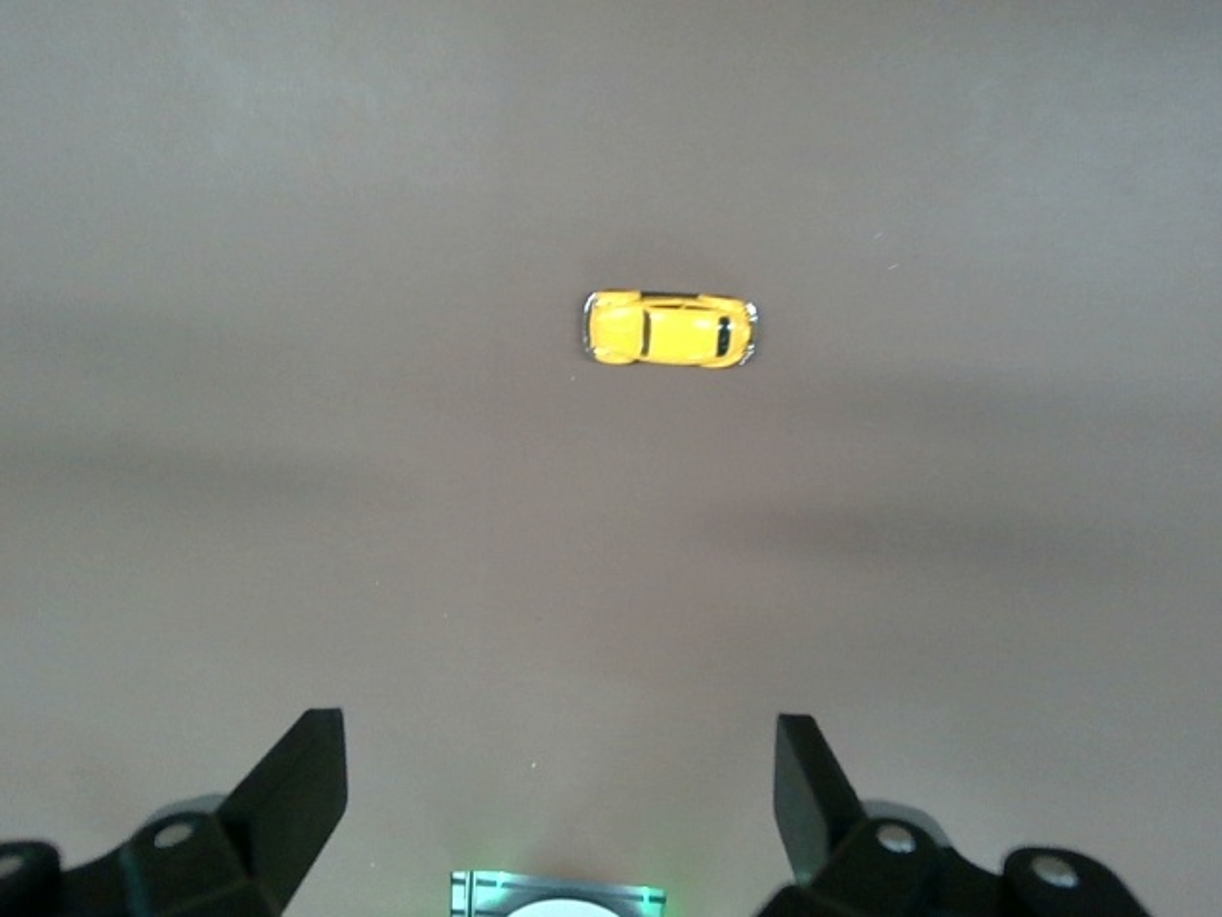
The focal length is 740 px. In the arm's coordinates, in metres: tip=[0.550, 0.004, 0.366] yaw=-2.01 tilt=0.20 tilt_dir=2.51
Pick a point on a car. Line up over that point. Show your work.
Car: pixel (669, 331)
Spot straight below the gripper: (614, 387)
Offset right in the picture ≈ 0.035 m
Offset up in the picture ≈ 0.043 m
Picture right, in the arm's axes = (cos(yaw), sin(yaw)) = (cos(-2.01), sin(-2.01)) = (-0.425, -0.905)
Picture up, in the arm's axes = (-sin(yaw), cos(yaw)) = (0.905, -0.425)
Move = offset right × picture right + offset up × picture up = 0.035 × (-0.425, -0.905) + 0.043 × (0.905, -0.425) = (0.024, -0.050) m
New position = tip + move = (0.550, 0.004) + (0.024, -0.050) = (0.574, -0.046) m
Distance to move = √(0.024² + (-0.050)²) = 0.055 m
Lined up before the move (within 0.02 m)? 0.055 ≥ 0.02, so no
